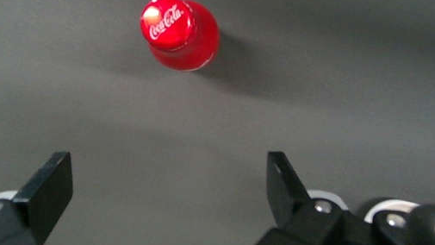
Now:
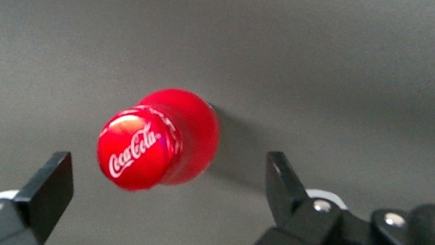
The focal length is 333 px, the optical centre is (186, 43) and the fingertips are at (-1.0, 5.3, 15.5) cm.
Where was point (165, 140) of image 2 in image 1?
[186, 17]
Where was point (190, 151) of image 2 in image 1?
[199, 41]
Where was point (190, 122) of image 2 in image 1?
[201, 20]
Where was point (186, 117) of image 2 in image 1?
[199, 15]
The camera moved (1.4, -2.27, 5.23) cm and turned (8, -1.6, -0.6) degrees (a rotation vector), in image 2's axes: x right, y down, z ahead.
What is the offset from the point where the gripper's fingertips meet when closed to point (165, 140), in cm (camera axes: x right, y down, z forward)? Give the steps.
In image 1: (186, 17)
Lens distortion: small
With the camera's turn undone = (186, 17) rotated by (-8, 1.6, 0.6) degrees = (195, 64)
Parallax in y = 64 − 140 = -76 px
Pixels from centre = 64 − 43 = 21 px
Depth = (focal length × move down − pixels from centre × move ahead) / parallax = (333 × (-2.27) − 21 × 5.23) / (-76) = (-755.91 − 109.83) / (-76) = -865.74 / (-76) = 11.4 cm
Right of the camera = (x − centre x) × depth / focal length = (165 − 186) × 11.4 / 333 = -0.7 cm
Down from the camera = (y − centre y) × depth / focal length = (140 − 43) × 11.4 / 333 = 3.3 cm
Offset = (right, down, depth) − fingertips = (-0.7, 3.3, 11.4) − (-1.0, 5.3, 15.5) = (0.3, -2.0, -4.1) cm
Between the fingers? no
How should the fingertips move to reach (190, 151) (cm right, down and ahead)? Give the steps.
In image 1: (199, 41)
Lens distortion: small
With the camera's turn undone = (199, 41) rotated by (-8, 1.6, 0.6) degrees = (208, 88)
Parallax in y = 88 − 151 = -63 px
Pixels from centre = 88 − 43 = 45 px
Depth = (focal length × move down − pixels from centre × move ahead) / parallax = (333 × (-2.27) − 45 × 5.23) / (-63) = (-755.91 − 235.35) / (-63) = -991.26 / (-63) = 15.7 cm
Right of the camera = (x − centre x) × depth / focal length = (190 − 186) × 15.7 / 333 = 0.2 cm
Down from the camera = (y − centre y) × depth / focal length = (151 − 43) × 15.7 / 333 = 5.1 cm
Offset = (right, down, depth) − fingertips = (0.2, 5.1, 15.7) − (-1.0, 5.3, 15.5) = (1.2, -0.2, 0.2) cm
Between the fingers? yes
